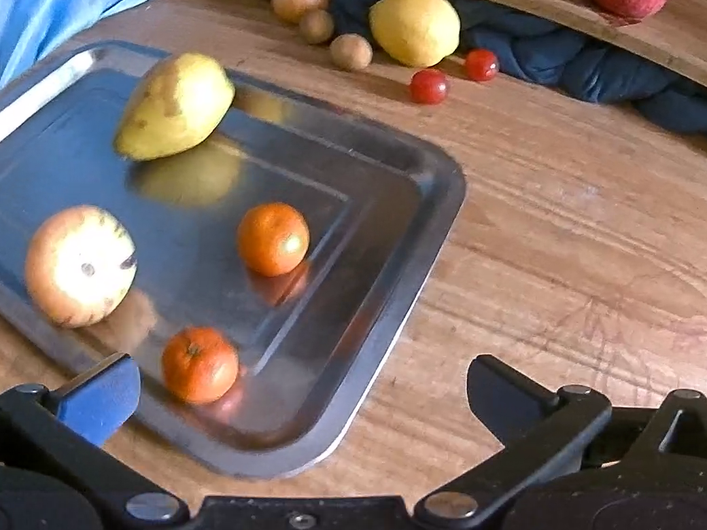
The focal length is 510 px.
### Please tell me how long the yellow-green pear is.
roughly 7.0cm

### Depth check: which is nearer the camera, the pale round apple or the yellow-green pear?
the pale round apple

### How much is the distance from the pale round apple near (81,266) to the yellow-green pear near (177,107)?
roughly 10.1cm

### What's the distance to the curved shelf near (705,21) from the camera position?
roughly 29.1cm

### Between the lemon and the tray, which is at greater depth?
the lemon

